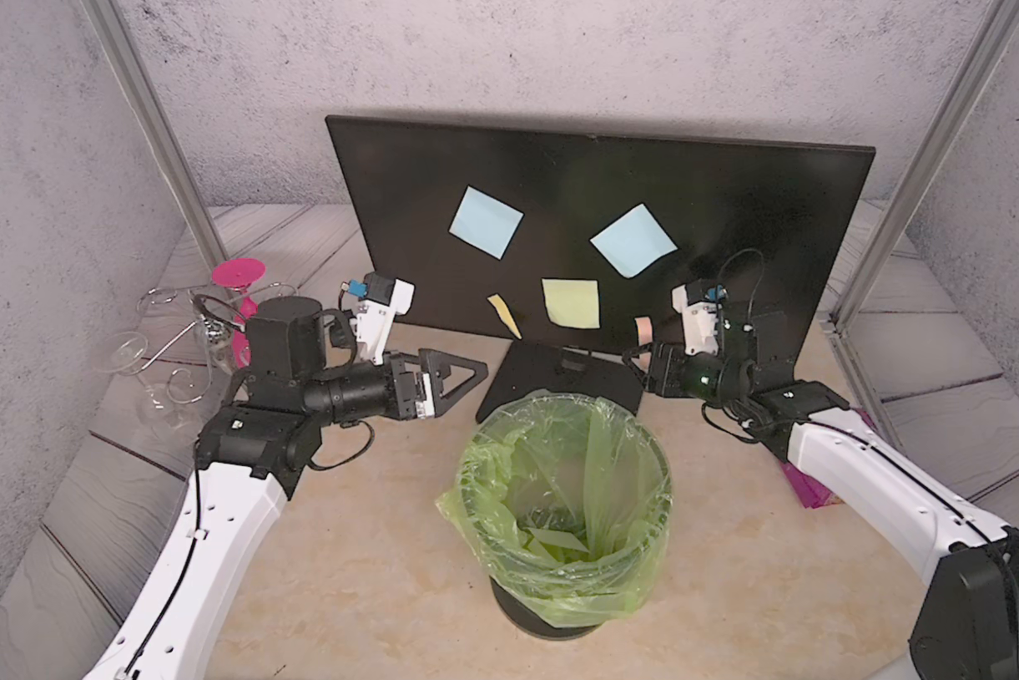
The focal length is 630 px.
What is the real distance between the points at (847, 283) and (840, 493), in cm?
77.3
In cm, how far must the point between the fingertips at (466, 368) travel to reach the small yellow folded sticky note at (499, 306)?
25.0
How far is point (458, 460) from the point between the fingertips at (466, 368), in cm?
11.1
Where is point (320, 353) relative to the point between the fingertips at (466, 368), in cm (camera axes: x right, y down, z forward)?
-12.6, -1.5, -11.3
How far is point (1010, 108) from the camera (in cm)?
85.3
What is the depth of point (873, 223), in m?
1.106
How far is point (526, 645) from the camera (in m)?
0.842
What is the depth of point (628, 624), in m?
0.859
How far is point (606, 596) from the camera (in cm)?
66.0
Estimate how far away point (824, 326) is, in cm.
124.4
